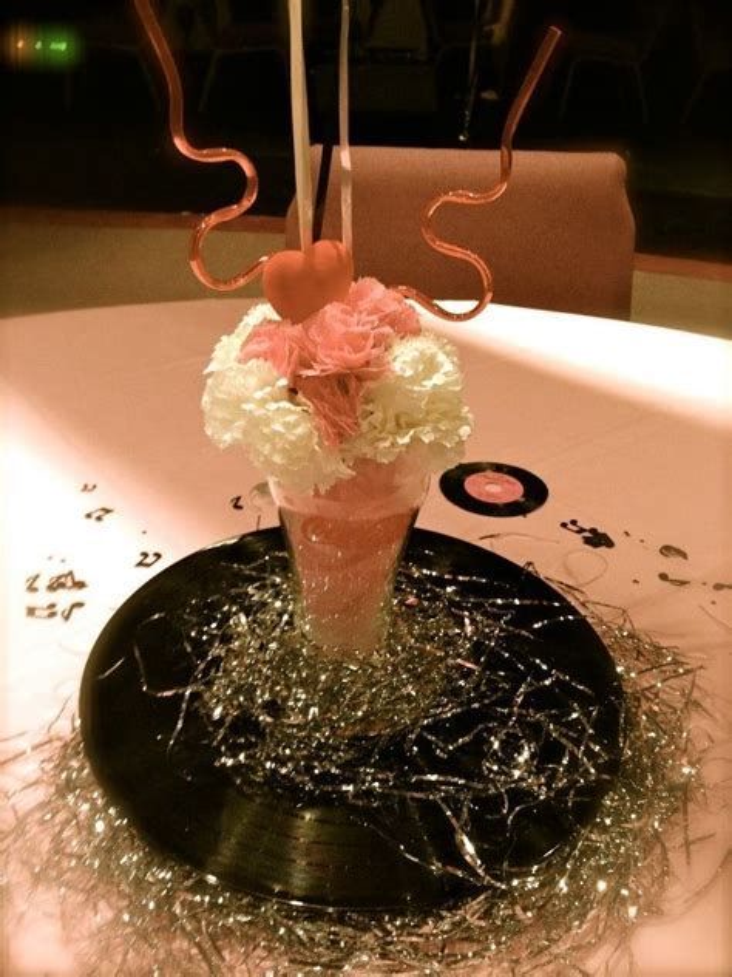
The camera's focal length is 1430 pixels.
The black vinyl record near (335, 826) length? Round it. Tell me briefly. 29 cm end to end.
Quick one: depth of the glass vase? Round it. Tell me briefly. Estimated at 86 cm.
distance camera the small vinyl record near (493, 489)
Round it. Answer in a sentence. Its depth is about 110 cm.
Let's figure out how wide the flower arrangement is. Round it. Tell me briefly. Approximately 14 cm.
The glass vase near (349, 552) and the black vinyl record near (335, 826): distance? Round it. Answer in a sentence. It comes to 17 cm.
